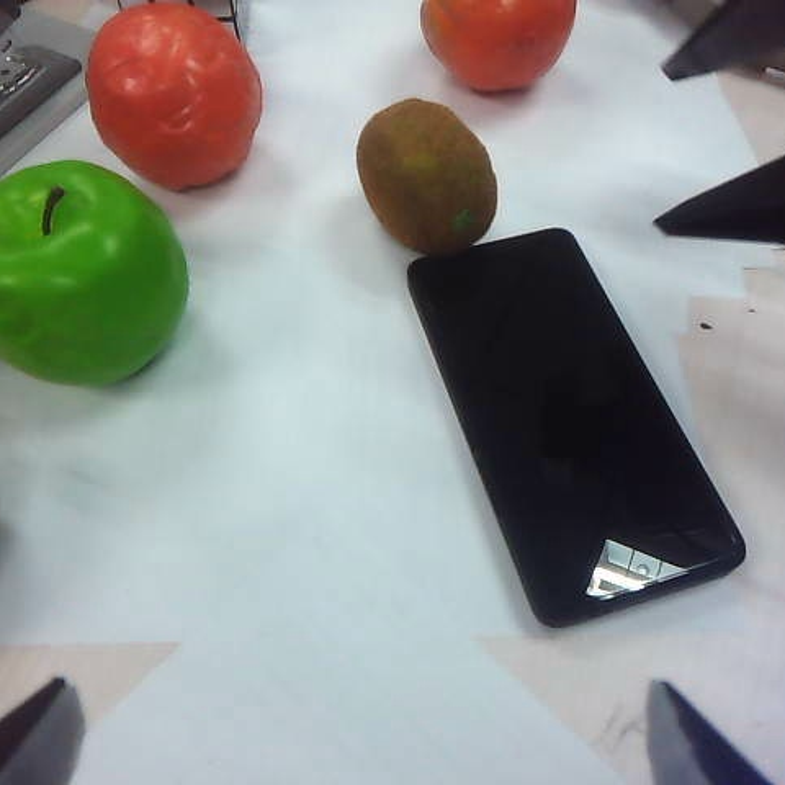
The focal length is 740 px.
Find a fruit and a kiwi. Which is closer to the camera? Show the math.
Fruit: at (66, 273), depth ~ 24.9 cm
Kiwi: at (426, 170), depth ~ 29.5 cm
Compare the depths: 24.9 < 29.5
Answer: fruit
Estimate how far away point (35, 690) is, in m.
0.244
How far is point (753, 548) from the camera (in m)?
0.276
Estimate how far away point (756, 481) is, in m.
0.291
